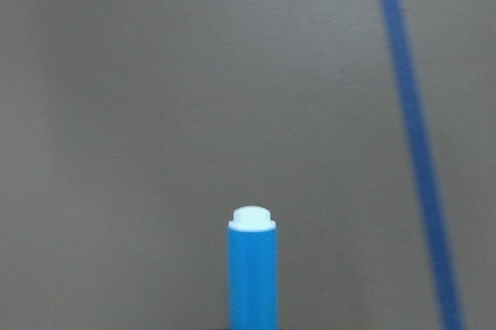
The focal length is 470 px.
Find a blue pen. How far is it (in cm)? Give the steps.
Pixel: (251, 227)
Edge pixels: (228, 277), (276, 277)
Apparent span = 276 − 228 = 48 px
Actual span ≈ 1.4 cm
Distance = focal length × actual span / apparent span = 470 × 1.4 / 48 = 13.7 cm
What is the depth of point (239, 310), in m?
0.14
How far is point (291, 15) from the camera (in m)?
0.28
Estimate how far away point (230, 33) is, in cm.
27.9
